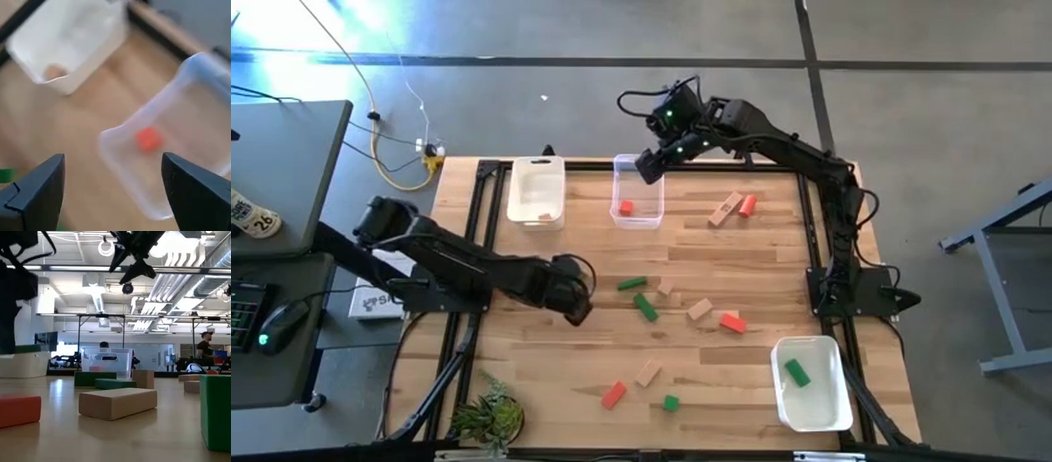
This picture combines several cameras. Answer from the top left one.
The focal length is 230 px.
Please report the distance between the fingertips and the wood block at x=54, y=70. 36 centimeters, roughly.
